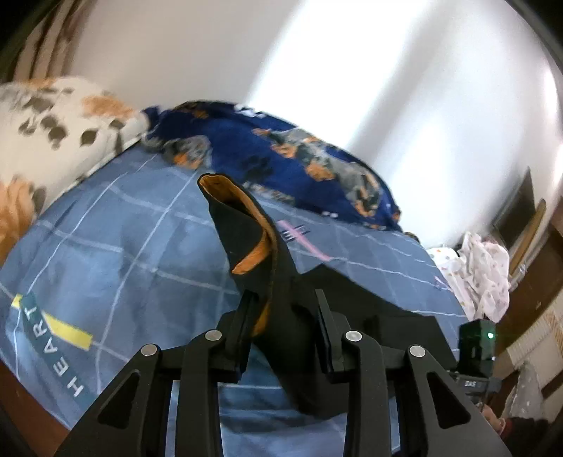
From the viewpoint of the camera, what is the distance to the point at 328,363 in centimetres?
6.7

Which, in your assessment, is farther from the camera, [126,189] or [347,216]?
[347,216]

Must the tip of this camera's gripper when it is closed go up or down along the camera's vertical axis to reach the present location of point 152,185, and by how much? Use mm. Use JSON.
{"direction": "up", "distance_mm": 134}

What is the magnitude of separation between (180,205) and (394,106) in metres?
0.720

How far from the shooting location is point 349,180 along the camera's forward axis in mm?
557

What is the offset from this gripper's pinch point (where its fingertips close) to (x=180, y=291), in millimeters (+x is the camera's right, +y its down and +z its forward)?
(-123, 31, 105)

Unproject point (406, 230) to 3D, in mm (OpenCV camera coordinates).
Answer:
(611, -37, 937)

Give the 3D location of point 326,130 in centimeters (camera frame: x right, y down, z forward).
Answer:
(14.1, -33.9, 61.8)

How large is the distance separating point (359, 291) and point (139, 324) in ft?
1.102

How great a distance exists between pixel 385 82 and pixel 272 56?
0.369 meters

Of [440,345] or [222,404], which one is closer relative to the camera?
[222,404]

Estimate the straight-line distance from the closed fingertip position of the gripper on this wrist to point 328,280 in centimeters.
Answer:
22.6

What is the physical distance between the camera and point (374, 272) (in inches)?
18.28

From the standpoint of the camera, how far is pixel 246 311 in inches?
3.73

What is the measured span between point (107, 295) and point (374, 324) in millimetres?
377

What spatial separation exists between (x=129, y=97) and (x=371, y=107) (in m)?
0.774

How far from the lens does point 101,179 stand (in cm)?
28.7

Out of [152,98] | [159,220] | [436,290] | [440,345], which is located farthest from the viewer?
[436,290]

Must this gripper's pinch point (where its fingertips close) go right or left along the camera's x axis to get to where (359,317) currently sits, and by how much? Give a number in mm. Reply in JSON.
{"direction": "right", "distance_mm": 123}

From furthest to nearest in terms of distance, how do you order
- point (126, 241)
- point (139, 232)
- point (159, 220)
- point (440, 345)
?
1. point (440, 345)
2. point (159, 220)
3. point (139, 232)
4. point (126, 241)

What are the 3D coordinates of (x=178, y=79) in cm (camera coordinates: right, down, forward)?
(-29.7, -45.6, 44.4)

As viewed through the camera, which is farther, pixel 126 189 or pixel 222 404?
pixel 126 189

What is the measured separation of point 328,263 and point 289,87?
501 millimetres

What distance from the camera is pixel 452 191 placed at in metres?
0.818

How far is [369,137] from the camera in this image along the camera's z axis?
638 mm

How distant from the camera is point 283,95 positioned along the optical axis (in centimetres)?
53.3

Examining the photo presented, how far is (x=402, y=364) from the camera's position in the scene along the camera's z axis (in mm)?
60
